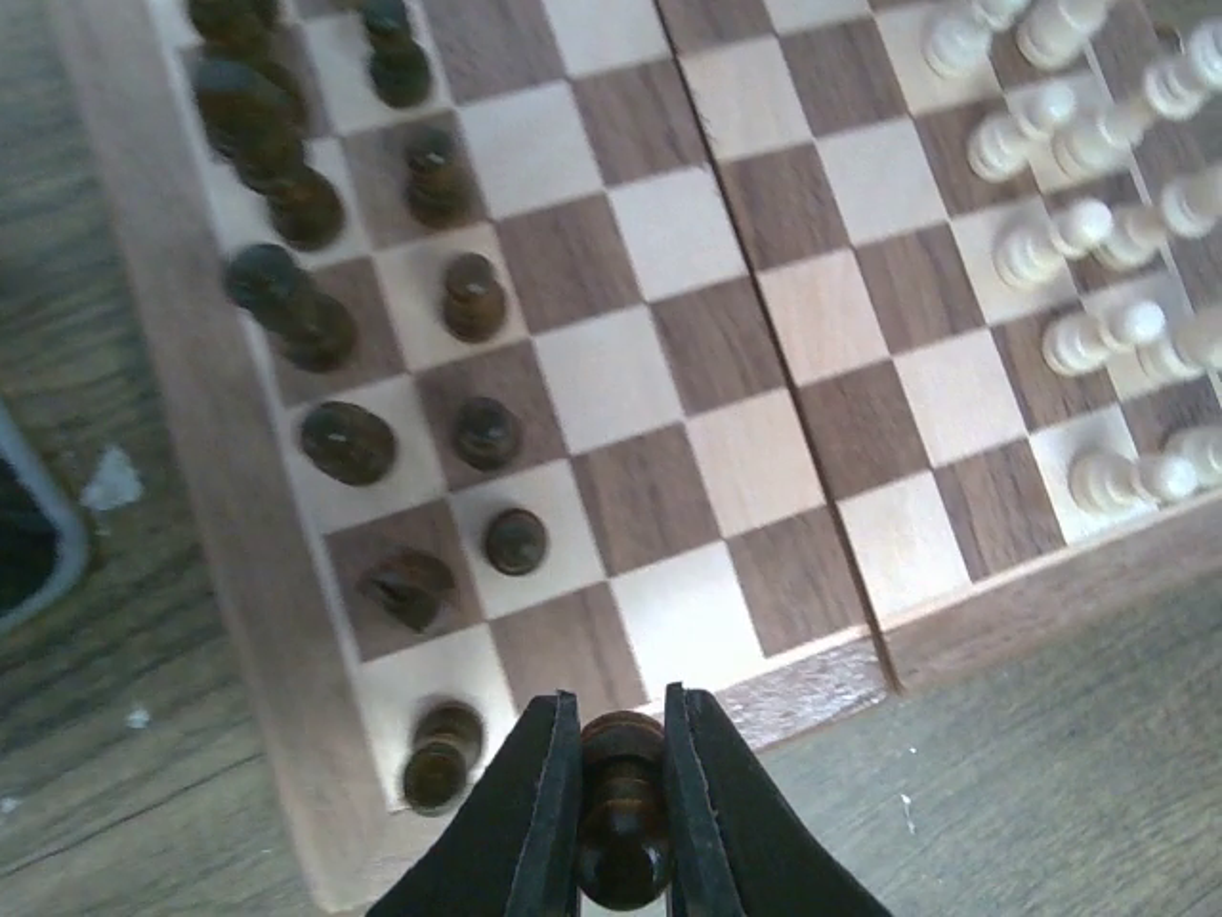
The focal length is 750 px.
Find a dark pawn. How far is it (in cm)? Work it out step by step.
Pixel: (350, 444)
Opposite edges: (330, 476), (364, 409)
Size in the image = sqrt((364 - 330)**2 + (476 - 409)**2) = 75 px
Real size ~ 1.4 cm
Depth = focal length * real size / size in the image = 750 * 1.4 / 75 = 14.0 cm
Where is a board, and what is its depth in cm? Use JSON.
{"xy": [745, 339], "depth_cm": 18.9}
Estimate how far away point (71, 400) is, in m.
0.190
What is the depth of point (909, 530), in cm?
19.0
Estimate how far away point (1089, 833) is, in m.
0.215
